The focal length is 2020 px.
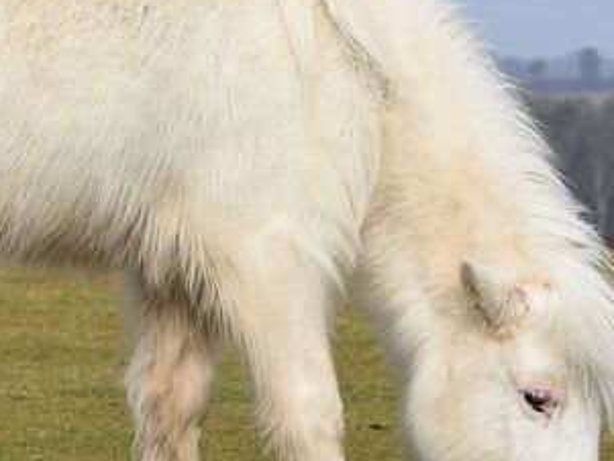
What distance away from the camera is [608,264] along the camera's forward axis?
783 cm

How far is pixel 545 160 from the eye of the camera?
813 cm

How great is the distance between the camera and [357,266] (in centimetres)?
801

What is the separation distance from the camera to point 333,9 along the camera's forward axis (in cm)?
776

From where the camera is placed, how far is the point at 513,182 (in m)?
7.93

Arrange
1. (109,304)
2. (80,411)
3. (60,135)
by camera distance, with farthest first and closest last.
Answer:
(109,304), (80,411), (60,135)

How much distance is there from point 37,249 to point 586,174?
188ft

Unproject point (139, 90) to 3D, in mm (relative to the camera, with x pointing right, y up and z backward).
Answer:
(-617, 517, -7454)

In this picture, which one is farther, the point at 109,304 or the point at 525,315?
the point at 109,304

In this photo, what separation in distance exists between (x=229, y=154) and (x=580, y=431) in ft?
5.44

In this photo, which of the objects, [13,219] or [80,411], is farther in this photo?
[80,411]

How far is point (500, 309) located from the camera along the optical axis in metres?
7.60

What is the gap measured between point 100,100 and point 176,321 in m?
1.16

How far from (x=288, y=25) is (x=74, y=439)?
4.21 metres

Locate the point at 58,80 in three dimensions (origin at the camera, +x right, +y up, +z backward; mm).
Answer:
(-908, 549, -7352)

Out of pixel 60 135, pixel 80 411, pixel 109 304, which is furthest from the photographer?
pixel 109 304

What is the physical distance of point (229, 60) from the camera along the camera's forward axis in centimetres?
757

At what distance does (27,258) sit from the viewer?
778cm

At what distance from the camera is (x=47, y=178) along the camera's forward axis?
7.41 metres

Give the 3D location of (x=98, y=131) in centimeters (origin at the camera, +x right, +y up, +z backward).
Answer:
(-76, 37, -742)

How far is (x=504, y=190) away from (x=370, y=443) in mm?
3774

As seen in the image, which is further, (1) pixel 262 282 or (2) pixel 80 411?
(2) pixel 80 411

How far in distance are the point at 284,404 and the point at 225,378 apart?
6.22 meters
